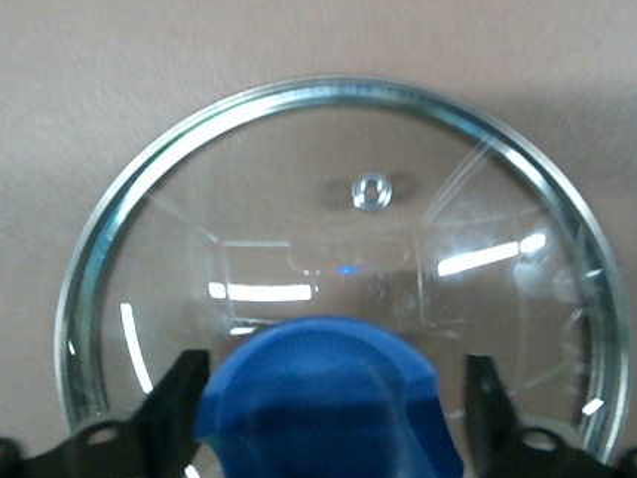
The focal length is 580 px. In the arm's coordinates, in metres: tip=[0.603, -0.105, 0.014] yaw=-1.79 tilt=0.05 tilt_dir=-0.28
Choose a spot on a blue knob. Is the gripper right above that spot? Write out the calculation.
Blue knob: at (319, 419)
Spot straight below the gripper: (336, 399)
Gap right in the image ~ -0.001 m
Gap up in the image ~ 0.011 m (as if seen from straight overhead; perspective puts the point's pixel below the landing spot)
Image right, in the arm's axes = (cos(yaw), sin(yaw)) = (cos(-1.79), sin(-1.79)) = (-0.217, -0.976)
Image up, in the arm's axes = (-sin(yaw), cos(yaw)) = (0.976, -0.217)
Move = gap right * image right + gap up * image up = -0.001 * (-0.217, -0.976) + 0.011 * (0.976, -0.217) = (0.011, -0.001) m
Target = tip + move = (0.603, -0.105) + (0.011, -0.001) = (0.614, -0.106) m
Distance to move = sqrt(0.011**2 + (-0.001)**2) = 0.011 m
Lined up (within 0.02 m)? 0.011 < 0.02, so yes
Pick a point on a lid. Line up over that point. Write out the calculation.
Lid: at (379, 204)
Spot straight below the gripper: (336, 399)
Gap right in the image ~ 0.014 m
Gap up in the image ~ 0.054 m
Image right, in the arm's axes = (cos(yaw), sin(yaw)) = (cos(-1.79), sin(-1.79)) = (-0.217, -0.976)
Image up, in the arm's axes = (-sin(yaw), cos(yaw)) = (0.976, -0.217)
Move = gap right * image right + gap up * image up = 0.014 * (-0.217, -0.976) + 0.054 * (0.976, -0.217) = (0.050, -0.025) m
Target = tip + move = (0.603, -0.105) + (0.050, -0.025) = (0.653, -0.130) m
Distance to move = sqrt(0.050**2 + (-0.025)**2) = 0.056 m
Lined up before moving (within 0.02 m)? 0.056 >= 0.02, so no
